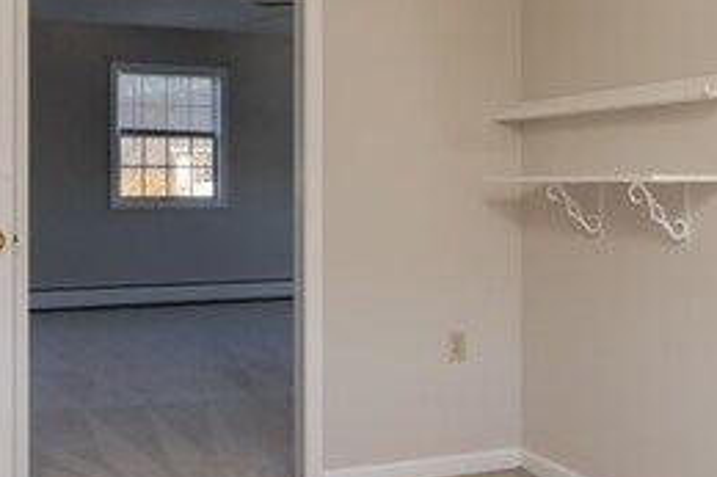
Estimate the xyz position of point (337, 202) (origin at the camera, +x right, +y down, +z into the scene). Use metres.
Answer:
(-0.07, -0.13, 3.48)

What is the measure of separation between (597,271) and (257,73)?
6.24 m

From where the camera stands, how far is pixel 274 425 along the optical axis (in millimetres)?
4432

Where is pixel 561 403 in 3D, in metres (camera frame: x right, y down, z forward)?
(0.73, 0.59, 3.54)

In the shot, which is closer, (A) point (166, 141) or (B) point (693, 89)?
(B) point (693, 89)

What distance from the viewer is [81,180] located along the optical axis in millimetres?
8497

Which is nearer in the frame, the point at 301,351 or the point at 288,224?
the point at 301,351

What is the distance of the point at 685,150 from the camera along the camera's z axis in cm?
288

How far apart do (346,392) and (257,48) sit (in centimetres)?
608

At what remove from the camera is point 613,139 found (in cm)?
319

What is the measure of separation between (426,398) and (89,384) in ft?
7.85

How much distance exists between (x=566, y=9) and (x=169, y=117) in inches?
236

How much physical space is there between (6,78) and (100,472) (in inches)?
62.0

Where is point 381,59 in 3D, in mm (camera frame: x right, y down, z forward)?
(86, -660, 3518)

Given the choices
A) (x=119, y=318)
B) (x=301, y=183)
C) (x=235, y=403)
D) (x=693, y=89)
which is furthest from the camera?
(x=119, y=318)

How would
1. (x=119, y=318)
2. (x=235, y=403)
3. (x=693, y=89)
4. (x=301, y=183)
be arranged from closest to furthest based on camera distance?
1. (x=693, y=89)
2. (x=301, y=183)
3. (x=235, y=403)
4. (x=119, y=318)

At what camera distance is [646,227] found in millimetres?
3069

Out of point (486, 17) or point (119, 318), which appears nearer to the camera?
point (486, 17)

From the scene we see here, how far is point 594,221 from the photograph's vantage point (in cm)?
333

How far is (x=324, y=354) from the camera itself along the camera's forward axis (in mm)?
3481

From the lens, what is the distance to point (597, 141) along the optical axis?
3.27 metres

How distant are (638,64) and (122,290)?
6376 millimetres

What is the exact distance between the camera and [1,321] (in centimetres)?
297
